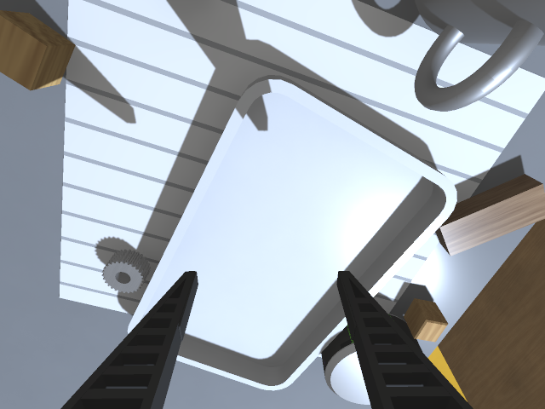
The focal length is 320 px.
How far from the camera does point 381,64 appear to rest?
0.185 metres

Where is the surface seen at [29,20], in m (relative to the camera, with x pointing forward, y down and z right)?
(0.167, -0.097, -0.128)

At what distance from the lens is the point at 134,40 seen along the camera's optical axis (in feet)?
0.588

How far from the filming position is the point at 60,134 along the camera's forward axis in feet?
0.671

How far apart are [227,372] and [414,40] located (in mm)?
289

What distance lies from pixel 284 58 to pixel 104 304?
9.66 inches

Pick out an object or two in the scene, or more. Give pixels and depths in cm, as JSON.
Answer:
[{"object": "tray", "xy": [291, 232], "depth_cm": 23.5}, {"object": "cube", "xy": [31, 51], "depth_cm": 15.8}, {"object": "gear", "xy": [127, 265], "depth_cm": 23.4}, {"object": "block", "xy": [493, 214], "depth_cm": 21.3}]

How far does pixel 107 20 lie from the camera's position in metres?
0.175

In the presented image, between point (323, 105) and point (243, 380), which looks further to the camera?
point (243, 380)

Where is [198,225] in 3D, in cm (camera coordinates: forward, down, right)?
(23.3, 1.5, -5.4)

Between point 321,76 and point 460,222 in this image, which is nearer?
point 321,76

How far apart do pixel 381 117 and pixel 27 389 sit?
427 mm

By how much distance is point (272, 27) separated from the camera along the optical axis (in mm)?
176

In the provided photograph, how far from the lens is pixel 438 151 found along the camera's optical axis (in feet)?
0.687

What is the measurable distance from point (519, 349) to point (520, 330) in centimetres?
3.3

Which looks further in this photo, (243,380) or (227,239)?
(243,380)

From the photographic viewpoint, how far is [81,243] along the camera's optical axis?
0.244 metres

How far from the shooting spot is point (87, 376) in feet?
1.047
